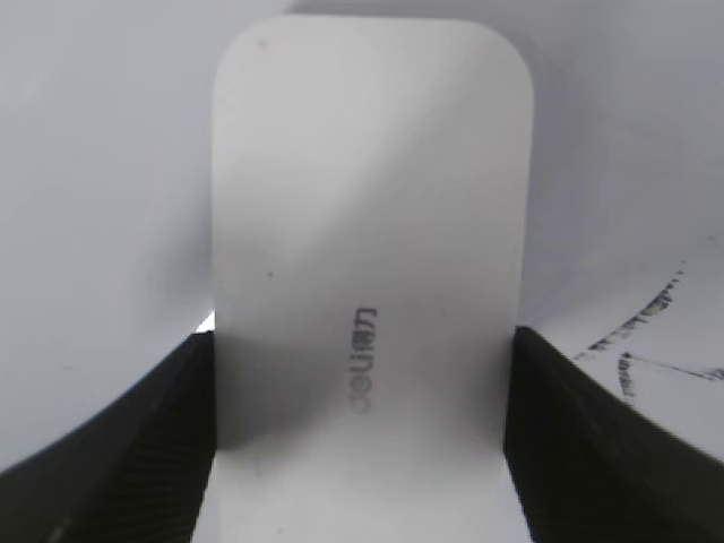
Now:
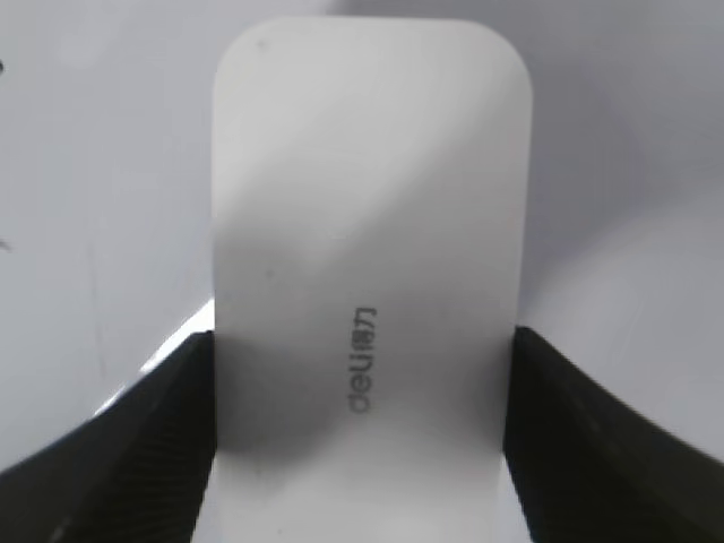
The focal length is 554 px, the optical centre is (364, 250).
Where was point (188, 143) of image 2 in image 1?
[26, 130]
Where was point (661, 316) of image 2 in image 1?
[599, 274]
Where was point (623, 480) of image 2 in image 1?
on the gripper
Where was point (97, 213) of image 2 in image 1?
out of view
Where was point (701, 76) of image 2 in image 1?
out of view
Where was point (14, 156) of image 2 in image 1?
out of view
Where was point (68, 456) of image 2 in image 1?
on the gripper
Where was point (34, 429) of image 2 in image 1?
out of view
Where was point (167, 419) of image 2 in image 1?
on the gripper
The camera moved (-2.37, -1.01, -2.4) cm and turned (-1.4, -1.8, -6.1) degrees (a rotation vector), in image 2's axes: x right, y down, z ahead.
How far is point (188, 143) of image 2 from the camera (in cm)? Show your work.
Same point in image 1: (26, 130)
Lens distortion: small
Corrected for the turn = (26, 130) rotated by (1.4, 1.8, 6.1) degrees = (62, 84)
Parallax in x = 62 - 188 = -126 px
Pixels from centre = 62 - 364 = -302 px
Depth = (focal length * move right - pixels from centre * move ahead) / parallax = (554 * (-2.37) - (-302) * (-2.4)) / (-126) = (-1312.98 - 724.8) / (-126) = -2037.78 / (-126) = 16.2 cm
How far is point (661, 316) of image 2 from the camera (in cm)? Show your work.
Same point in image 1: (599, 274)
Lens distortion: small
Corrected for the turn = (599, 274) rotated by (1.4, 1.8, 6.1) degrees = (616, 287)
Parallax in x = 616 - 661 = -45 px
Pixels from centre = 616 - 364 = 252 px
Depth = (focal length * move right - pixels from centre * move ahead) / parallax = (554 * (-2.37) - 252 * (-2.4)) / (-45) = (-1312.98 - (-604.8)) / (-45) = -708.18 / (-45) = 15.7 cm
